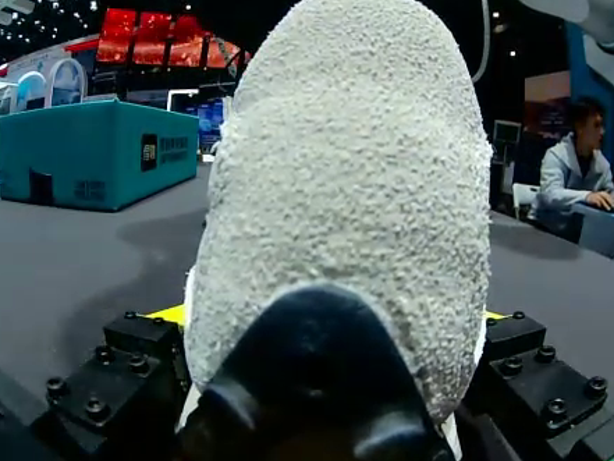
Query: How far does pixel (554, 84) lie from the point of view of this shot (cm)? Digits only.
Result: 255.1
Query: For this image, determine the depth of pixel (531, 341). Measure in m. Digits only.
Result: 0.058
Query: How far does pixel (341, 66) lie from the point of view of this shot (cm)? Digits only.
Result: 5.6
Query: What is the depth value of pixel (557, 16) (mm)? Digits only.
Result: 244
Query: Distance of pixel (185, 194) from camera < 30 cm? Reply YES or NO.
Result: NO
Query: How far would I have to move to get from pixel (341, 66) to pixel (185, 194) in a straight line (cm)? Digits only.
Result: 46.6
